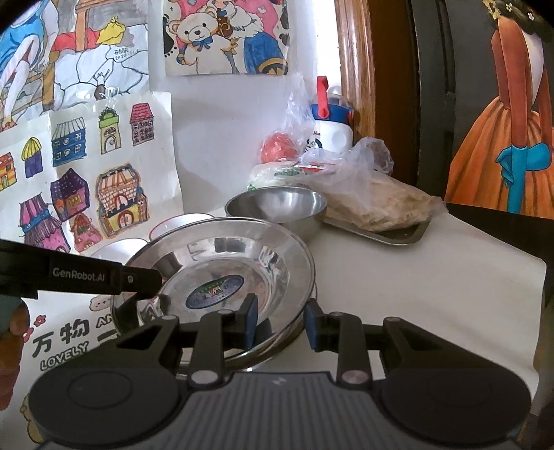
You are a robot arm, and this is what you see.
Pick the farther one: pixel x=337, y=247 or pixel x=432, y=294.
Pixel x=337, y=247
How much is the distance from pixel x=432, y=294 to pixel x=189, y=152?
Around 400 millimeters
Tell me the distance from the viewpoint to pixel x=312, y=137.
Around 430 millimeters
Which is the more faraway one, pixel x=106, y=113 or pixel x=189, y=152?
Pixel x=189, y=152
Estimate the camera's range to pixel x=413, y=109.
Around 551 millimeters
